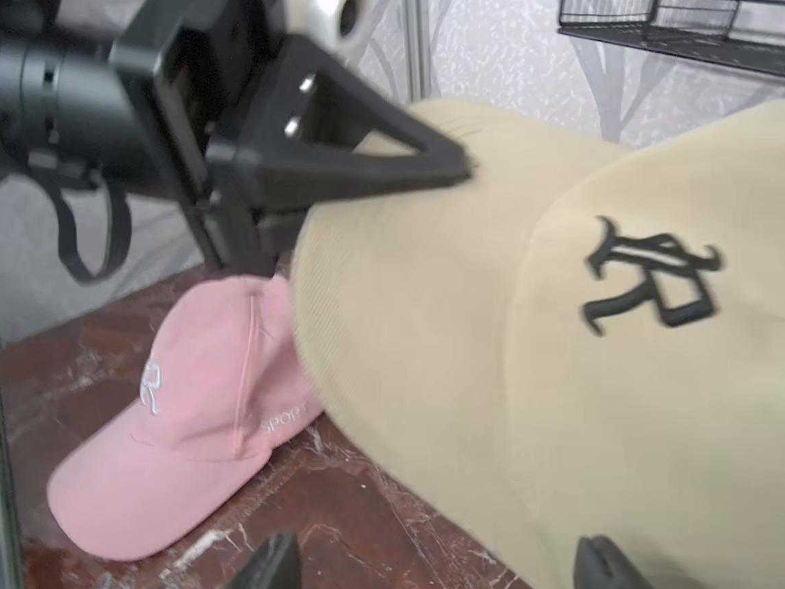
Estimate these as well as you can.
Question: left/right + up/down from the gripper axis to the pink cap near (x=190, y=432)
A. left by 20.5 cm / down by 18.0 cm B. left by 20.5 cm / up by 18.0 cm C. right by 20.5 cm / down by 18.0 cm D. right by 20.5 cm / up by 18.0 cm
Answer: A. left by 20.5 cm / down by 18.0 cm

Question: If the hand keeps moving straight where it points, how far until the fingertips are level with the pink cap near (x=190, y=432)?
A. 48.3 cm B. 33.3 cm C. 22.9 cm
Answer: C. 22.9 cm

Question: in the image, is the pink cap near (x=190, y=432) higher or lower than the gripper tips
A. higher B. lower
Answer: A. higher

